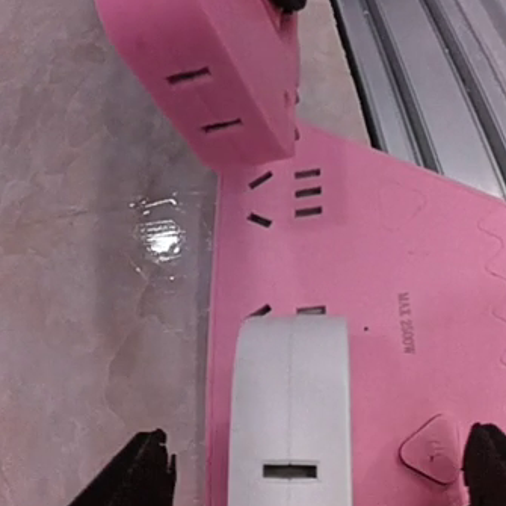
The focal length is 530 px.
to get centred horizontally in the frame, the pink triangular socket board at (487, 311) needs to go left.
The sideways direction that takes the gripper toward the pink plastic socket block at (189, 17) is left.
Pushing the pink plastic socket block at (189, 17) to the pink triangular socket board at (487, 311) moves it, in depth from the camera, farther
